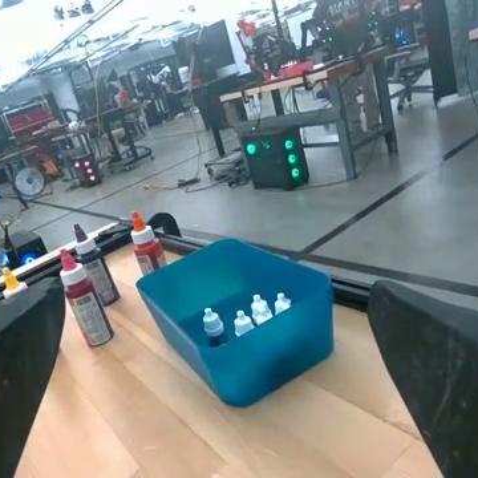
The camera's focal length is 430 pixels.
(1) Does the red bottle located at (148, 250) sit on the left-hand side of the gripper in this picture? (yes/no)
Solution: yes
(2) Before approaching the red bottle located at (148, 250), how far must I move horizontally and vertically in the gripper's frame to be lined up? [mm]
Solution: 47 millimeters to the left; 142 millimeters down
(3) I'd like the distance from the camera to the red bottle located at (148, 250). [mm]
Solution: 532 millimeters
